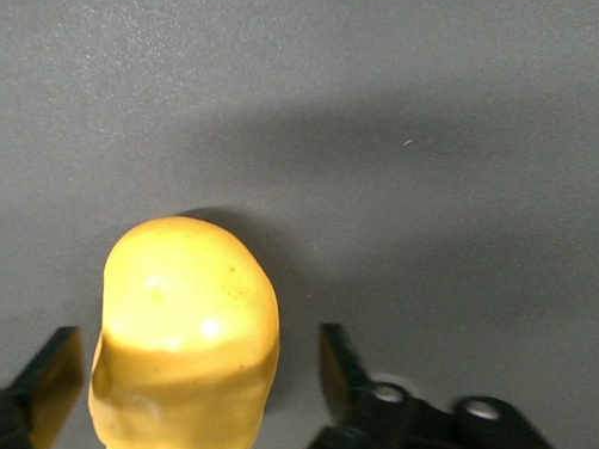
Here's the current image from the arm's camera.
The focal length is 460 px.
Prompt: The potato @ 186,342 relative to the end effector axis, up/down, as seen from the wrist camera?
Response: 2.2 cm up

Prompt: Find the distance between the potato @ 186,342 and the camera.
Response: 12.7 cm

